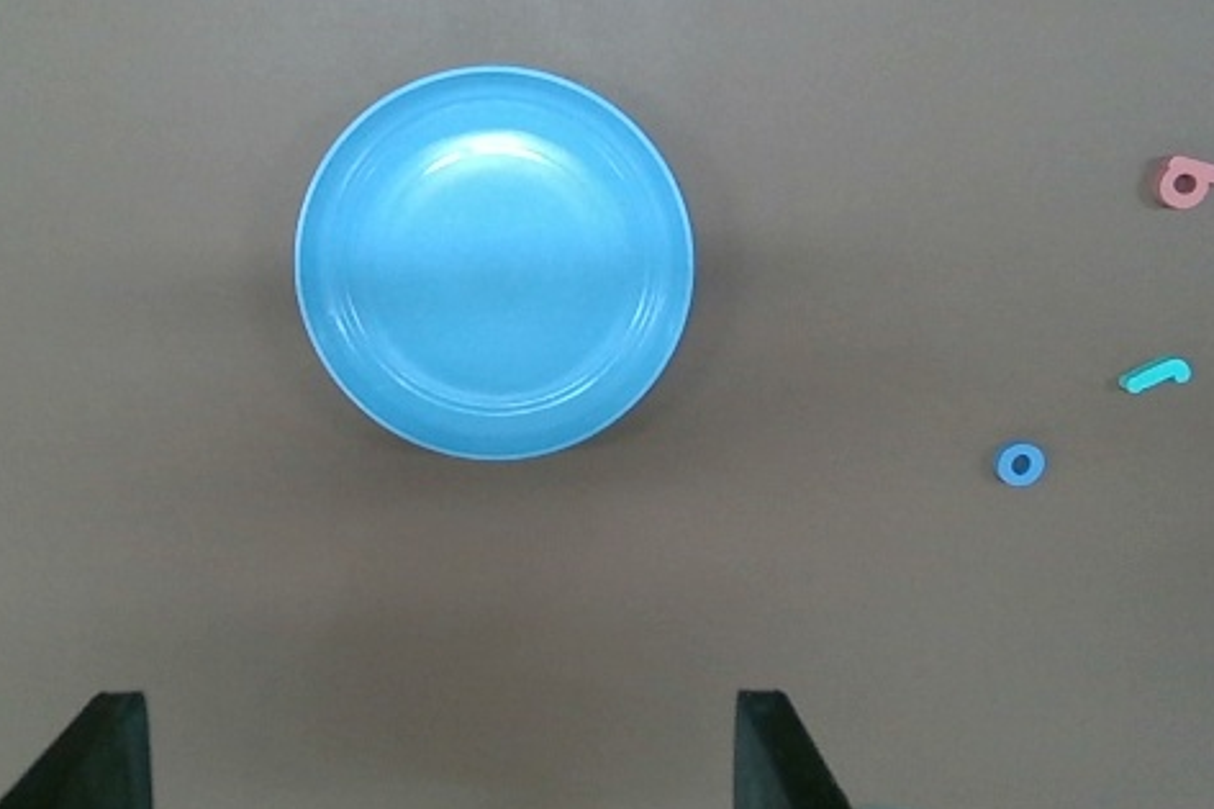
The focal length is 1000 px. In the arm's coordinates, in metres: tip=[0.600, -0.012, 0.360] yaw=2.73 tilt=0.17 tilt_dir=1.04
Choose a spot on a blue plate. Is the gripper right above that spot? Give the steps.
Blue plate: at (494, 263)
Where the gripper would land: (502, 276)
Error right in the picture ~ -0.003 m
Error up in the picture ~ 0.007 m
Picture right, in the arm's axes = (cos(yaw), sin(yaw)) = (cos(2.73), sin(2.73)) = (-0.916, 0.400)
Picture up, in the arm's axes = (-sin(yaw), cos(yaw)) = (-0.400, -0.916)
Move = error right * picture right + error up * picture up = -0.003 * (-0.916, 0.400) + 0.007 * (-0.400, -0.916) = (0.000, -0.008) m
New position = tip + move = (0.600, -0.012) + (0.000, -0.008) = (0.600, -0.020) m
Length of the move = sqrt(0.000**2 + (-0.008)**2) = 0.008 m
Lined up (within 0.02 m)? 0.008 < 0.02, so yes
